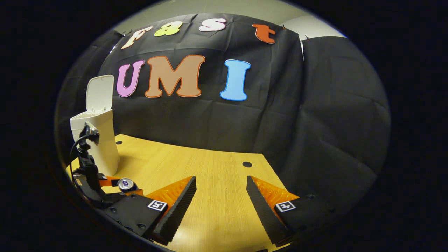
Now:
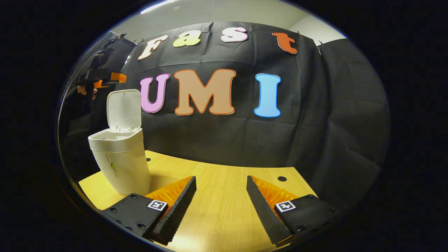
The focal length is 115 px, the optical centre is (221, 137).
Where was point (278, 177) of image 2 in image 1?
[243, 163]
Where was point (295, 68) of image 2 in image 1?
[268, 56]
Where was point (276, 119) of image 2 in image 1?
[242, 102]
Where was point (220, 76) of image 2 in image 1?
[190, 61]
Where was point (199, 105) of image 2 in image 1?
[168, 88]
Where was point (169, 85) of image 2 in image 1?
[143, 71]
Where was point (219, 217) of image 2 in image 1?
hidden
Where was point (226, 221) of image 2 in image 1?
hidden
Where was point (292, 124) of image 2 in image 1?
[258, 109]
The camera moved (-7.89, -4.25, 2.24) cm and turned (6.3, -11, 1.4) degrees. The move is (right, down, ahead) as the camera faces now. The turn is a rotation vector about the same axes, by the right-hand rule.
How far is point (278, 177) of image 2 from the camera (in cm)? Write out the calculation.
In image 1: (243, 163)
Lens distortion: too large to triangulate
Estimated depth ≈ 53.2 cm
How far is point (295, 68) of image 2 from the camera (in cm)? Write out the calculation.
In image 1: (268, 56)
Lens distortion: too large to triangulate
Estimated depth ≈ 49.9 cm
